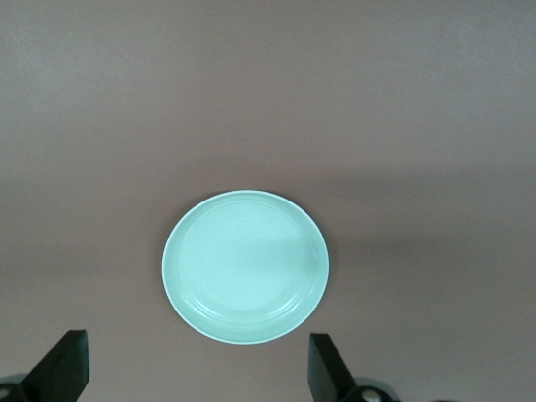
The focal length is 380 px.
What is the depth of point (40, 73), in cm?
41.9
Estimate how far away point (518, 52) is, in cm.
40.9
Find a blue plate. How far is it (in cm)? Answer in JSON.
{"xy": [245, 263], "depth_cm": 46.9}
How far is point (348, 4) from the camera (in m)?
0.399
